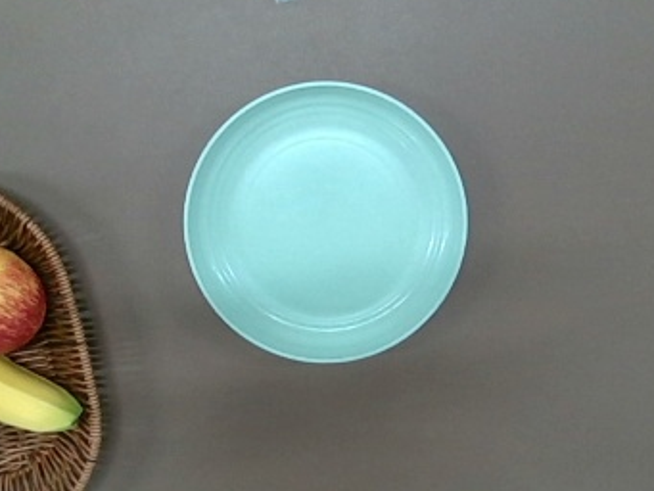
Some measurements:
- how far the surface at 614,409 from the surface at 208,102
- roughly 379 millimetres
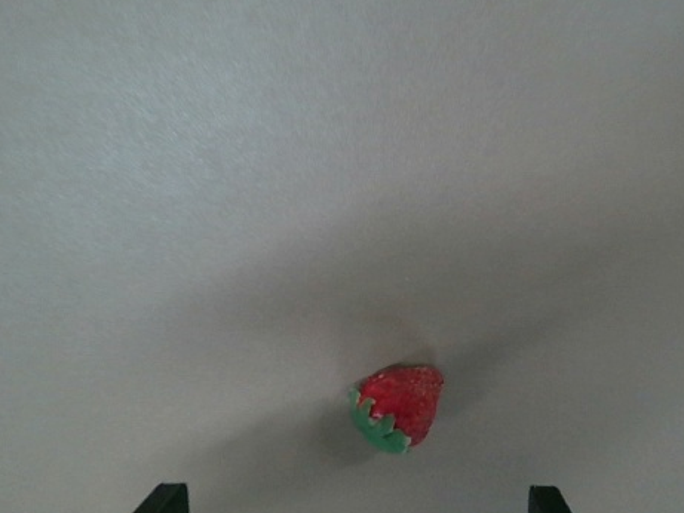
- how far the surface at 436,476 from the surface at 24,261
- roughly 174 millimetres
